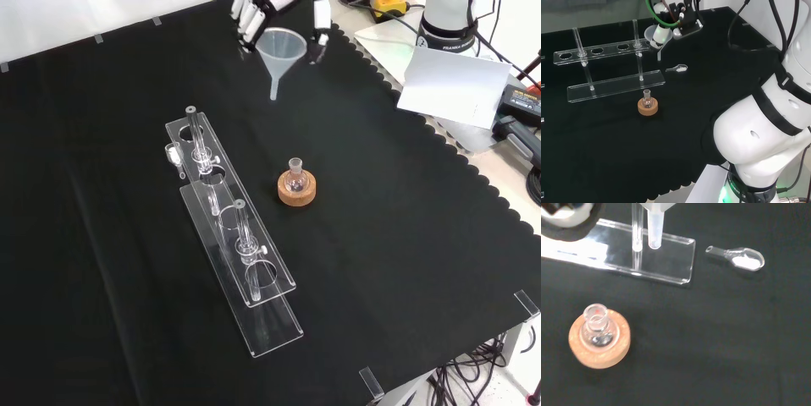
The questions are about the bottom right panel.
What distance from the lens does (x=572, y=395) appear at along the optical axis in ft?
1.158

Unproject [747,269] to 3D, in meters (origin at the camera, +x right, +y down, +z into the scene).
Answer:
(0.132, -0.065, 0.496)

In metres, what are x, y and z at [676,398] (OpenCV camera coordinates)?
(0.001, 0.128, 0.370)

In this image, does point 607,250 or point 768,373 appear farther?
point 607,250

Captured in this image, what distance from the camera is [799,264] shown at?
0.522m

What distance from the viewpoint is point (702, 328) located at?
0.426 m

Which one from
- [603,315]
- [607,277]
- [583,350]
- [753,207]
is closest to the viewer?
[603,315]

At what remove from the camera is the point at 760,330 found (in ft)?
1.444

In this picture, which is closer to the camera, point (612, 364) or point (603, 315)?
point (603, 315)

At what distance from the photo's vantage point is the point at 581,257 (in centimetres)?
45.3

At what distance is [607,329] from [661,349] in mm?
91

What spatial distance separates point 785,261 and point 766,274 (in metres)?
0.057

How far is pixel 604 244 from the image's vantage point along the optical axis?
472 mm

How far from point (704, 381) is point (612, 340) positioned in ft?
0.470

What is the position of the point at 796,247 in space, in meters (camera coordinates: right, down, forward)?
(0.240, -0.114, 0.542)

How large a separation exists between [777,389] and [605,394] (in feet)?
0.808

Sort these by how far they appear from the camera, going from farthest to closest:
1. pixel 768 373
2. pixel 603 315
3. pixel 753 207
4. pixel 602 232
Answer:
pixel 753 207
pixel 602 232
pixel 768 373
pixel 603 315

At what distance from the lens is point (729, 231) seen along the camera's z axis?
533 millimetres

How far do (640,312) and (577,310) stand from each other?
0.306 feet

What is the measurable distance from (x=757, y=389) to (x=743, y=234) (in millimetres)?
300

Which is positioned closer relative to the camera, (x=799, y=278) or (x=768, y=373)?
(x=768, y=373)

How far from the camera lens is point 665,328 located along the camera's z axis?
41.7cm

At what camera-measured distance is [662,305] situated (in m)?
0.434
